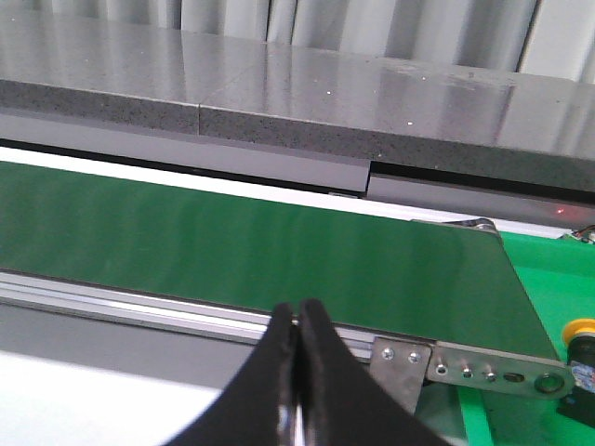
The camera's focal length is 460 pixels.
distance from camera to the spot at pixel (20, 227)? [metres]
0.337
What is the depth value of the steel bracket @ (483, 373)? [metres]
0.270
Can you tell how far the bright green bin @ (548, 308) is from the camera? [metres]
0.427
